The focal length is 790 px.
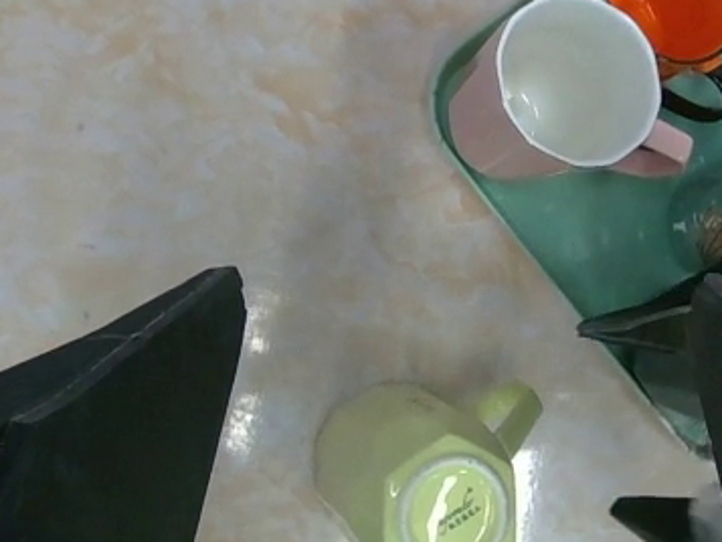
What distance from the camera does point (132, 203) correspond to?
1.380ft

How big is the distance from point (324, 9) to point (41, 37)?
148mm

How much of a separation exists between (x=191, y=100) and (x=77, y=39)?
0.064 m

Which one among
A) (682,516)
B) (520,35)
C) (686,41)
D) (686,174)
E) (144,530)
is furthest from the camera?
(686,174)

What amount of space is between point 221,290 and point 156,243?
0.291m

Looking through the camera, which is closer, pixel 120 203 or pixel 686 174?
pixel 120 203

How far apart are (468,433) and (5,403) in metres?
0.270

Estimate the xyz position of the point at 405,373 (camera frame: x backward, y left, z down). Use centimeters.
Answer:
(-44.4, -2.5, 5.6)

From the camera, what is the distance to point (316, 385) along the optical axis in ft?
1.426

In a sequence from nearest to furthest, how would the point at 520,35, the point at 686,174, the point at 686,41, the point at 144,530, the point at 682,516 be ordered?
the point at 144,530 < the point at 682,516 < the point at 520,35 < the point at 686,41 < the point at 686,174

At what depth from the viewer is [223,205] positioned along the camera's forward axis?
1.408 ft

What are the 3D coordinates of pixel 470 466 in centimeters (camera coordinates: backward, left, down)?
(-33.1, -4.6, 8.0)

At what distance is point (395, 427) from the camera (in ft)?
1.178

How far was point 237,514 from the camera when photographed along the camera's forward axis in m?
0.424

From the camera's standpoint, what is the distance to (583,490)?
1.510ft

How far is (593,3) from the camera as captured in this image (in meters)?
0.347

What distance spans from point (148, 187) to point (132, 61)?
67 mm

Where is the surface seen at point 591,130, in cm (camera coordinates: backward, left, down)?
(-37.4, -11.3, -6.9)

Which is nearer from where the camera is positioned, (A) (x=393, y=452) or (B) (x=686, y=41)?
(A) (x=393, y=452)

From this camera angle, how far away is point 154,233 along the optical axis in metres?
0.422

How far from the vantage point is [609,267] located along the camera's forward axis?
46.6cm

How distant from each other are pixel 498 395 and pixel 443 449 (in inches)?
3.99

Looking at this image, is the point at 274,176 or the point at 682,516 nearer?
the point at 682,516
